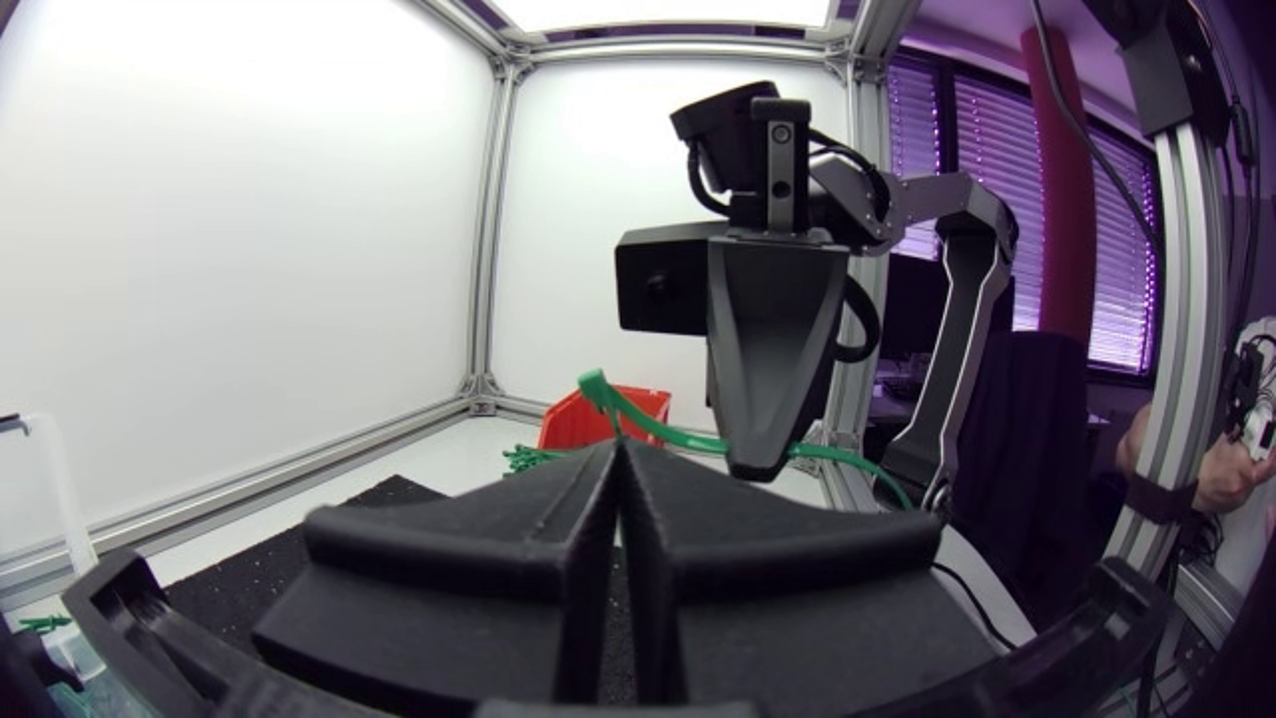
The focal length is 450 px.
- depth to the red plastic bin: 65.4 cm
